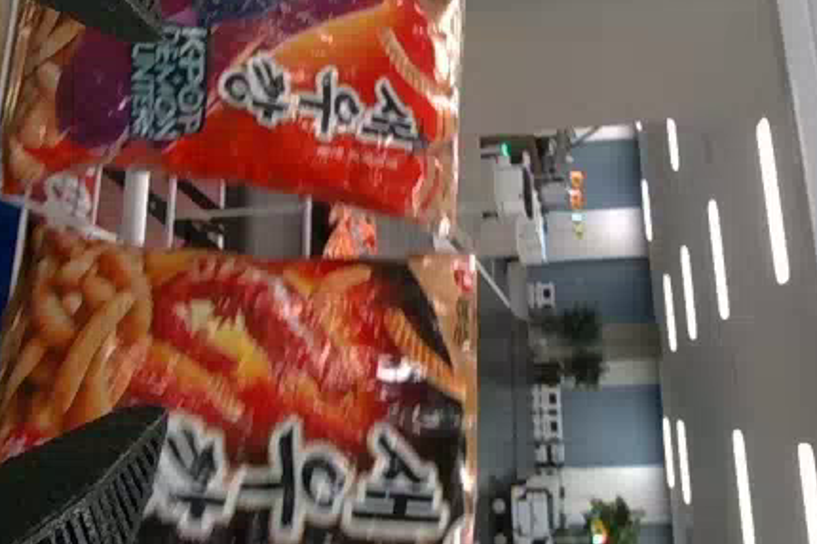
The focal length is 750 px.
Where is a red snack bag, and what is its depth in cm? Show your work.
Position in the image: (301, 73)
Endpoints: (20, 30), (459, 65)
Size in pixels = sqrt((459 - 20)**2 + (65 - 30)**2) = 440 px
True size ~ 20.4 cm
Distance from the camera = focal length * true size / size in pixels = 750 * 20.4 / 440 = 34.8 cm
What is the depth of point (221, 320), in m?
0.30
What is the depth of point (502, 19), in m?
1.64
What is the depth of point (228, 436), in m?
0.29
